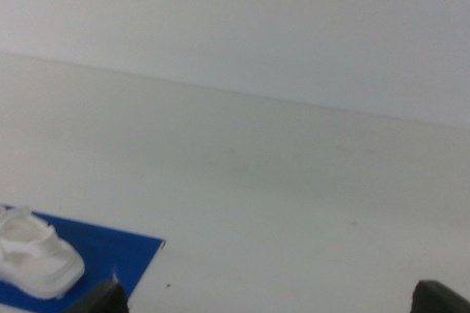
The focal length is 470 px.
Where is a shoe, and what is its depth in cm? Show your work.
Location: (9, 249)
Edge pixels: (5, 281), (32, 213)
Apparent size = sqrt((32 - 5)^2 + (281 - 213)^2) = 73 px
True size ≈ 5.6 cm
Depth = focal length * true size / apparent size = 470 * 5.6 / 73 = 36.1 cm
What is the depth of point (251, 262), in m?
0.40
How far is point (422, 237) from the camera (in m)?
0.43
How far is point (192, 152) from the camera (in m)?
0.53
